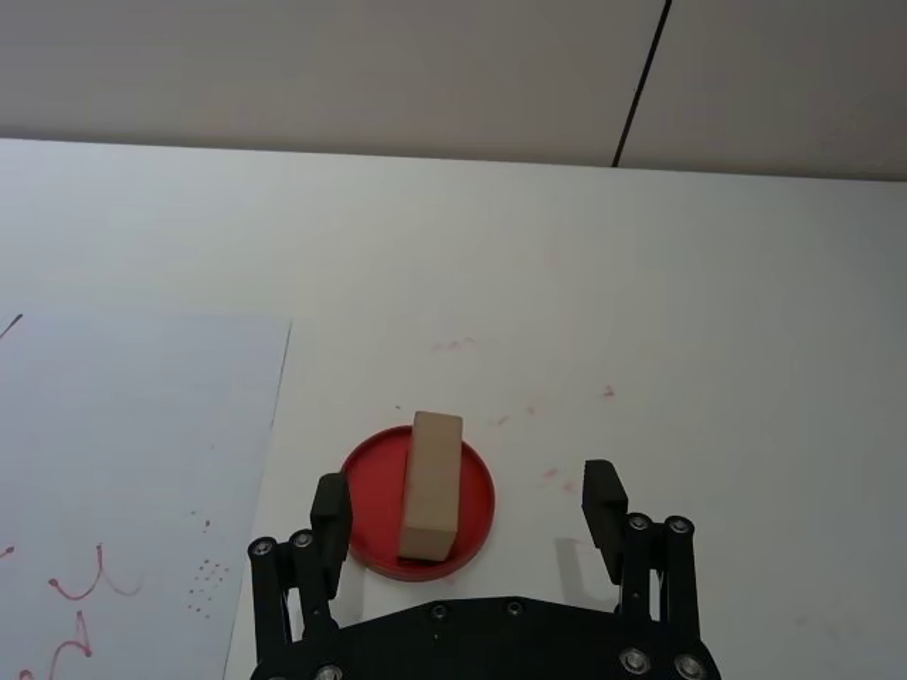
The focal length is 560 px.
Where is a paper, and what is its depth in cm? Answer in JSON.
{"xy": [129, 427], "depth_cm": 23.9}
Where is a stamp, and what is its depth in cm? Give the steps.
Location: (428, 486)
Opposite edges: (426, 560), (440, 413)
Size in pixels = √((440 - 426)² + (560 - 413)²) = 148 px
Physical size ≈ 5.3 cm
Depth = focal length × physical size / size in pixels = 560 × 5.3 / 148 = 20.1 cm
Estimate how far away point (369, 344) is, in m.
0.285
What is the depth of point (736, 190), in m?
0.425
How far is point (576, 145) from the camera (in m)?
0.460
